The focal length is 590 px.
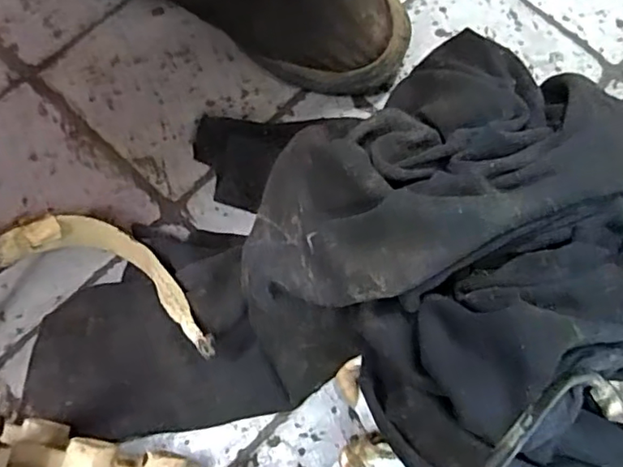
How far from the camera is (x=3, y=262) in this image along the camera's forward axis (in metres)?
0.394

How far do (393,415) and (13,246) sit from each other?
264 mm

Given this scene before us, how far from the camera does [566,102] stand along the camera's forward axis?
1.004ft

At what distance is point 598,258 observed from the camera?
26.9 cm

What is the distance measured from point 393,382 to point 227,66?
11.18 inches

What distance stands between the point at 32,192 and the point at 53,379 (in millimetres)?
145

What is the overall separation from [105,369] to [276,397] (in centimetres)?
10.5

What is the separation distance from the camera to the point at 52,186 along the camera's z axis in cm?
43.4

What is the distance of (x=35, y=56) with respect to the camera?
0.479m

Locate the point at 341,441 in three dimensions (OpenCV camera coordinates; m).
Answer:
(0.019, 0.131, 0.354)

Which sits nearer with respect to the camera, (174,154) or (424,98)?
(424,98)

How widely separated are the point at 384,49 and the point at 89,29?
0.224m

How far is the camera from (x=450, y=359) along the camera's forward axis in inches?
10.28

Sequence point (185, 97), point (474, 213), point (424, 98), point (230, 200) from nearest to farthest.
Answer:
1. point (474, 213)
2. point (424, 98)
3. point (230, 200)
4. point (185, 97)

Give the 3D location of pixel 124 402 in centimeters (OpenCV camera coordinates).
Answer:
(-11.3, 10.4, 36.0)

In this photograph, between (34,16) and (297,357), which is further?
(34,16)

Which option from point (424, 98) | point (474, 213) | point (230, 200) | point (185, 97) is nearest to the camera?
point (474, 213)

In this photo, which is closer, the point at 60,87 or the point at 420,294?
the point at 420,294

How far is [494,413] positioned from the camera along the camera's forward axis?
24.1cm

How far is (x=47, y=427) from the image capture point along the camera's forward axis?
0.324m

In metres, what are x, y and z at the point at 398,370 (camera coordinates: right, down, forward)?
(0.042, 0.066, 0.272)

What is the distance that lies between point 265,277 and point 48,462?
5.83 inches

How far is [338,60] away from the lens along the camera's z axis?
1.398 ft
